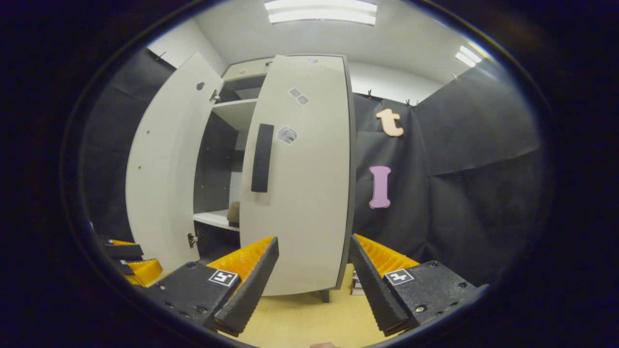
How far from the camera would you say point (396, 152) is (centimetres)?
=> It's roughly 89.2 cm from the lens.
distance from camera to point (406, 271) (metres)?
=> The depth is 0.064 m.
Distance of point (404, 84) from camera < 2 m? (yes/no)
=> Yes.
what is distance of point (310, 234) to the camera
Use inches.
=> I'd estimate 13.2 in.
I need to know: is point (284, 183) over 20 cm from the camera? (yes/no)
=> Yes.
